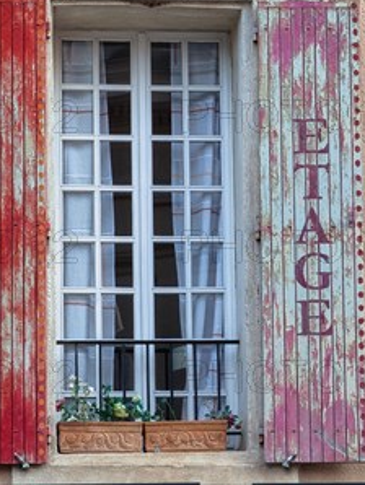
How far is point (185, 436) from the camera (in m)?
13.008
